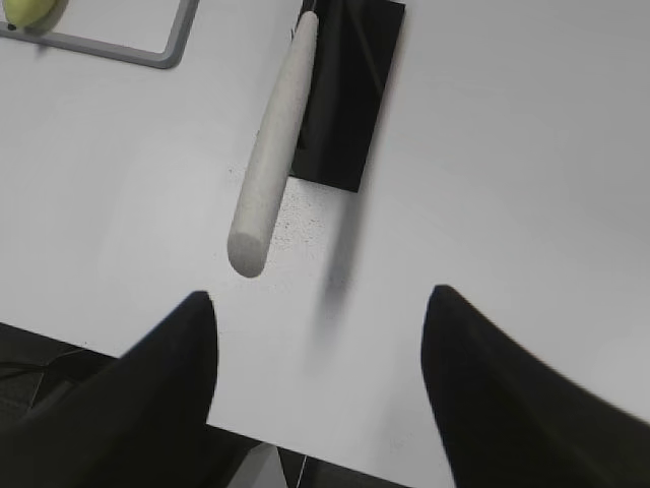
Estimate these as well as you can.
the handle offset from gripper (L/R) (millimetres)	21 to the left
sensor-to-handle distance (millimetres)	225
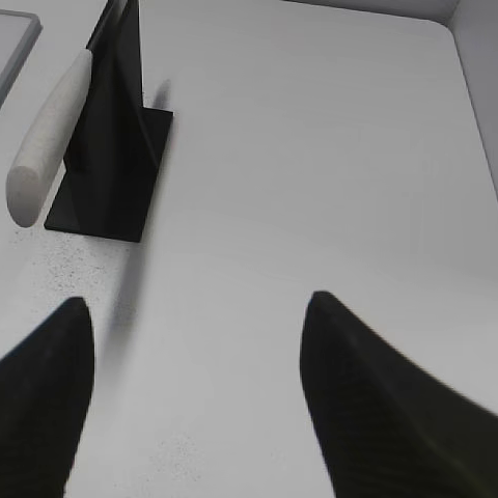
the handle offset from gripper (L/R) (millimetres)	80 to the left
sensor-to-black stand at (115,149) distance (millimetres)	402
